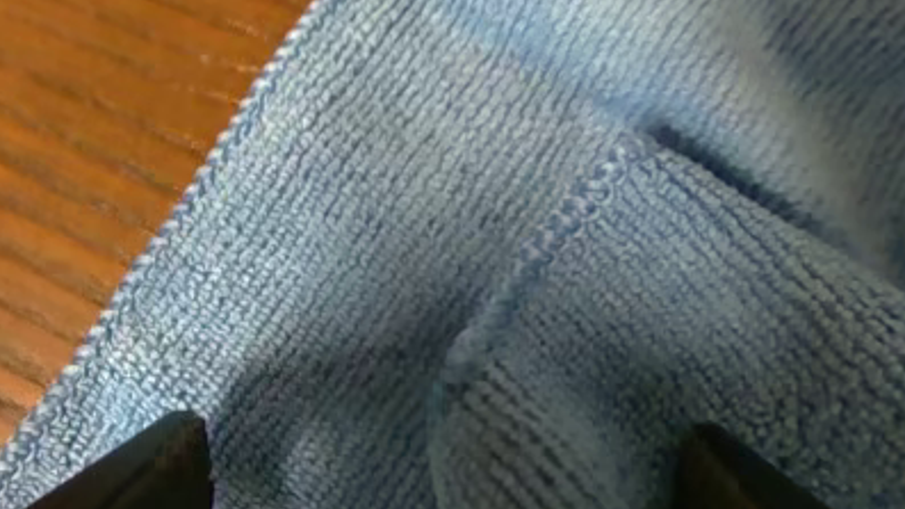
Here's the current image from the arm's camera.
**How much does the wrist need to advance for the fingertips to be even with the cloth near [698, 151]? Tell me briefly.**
The along-axis distance from the fingertips to the cloth near [698, 151] works out to 0.03 metres.

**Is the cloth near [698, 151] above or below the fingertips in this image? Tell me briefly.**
The cloth near [698, 151] appears above the fingertips in the image.

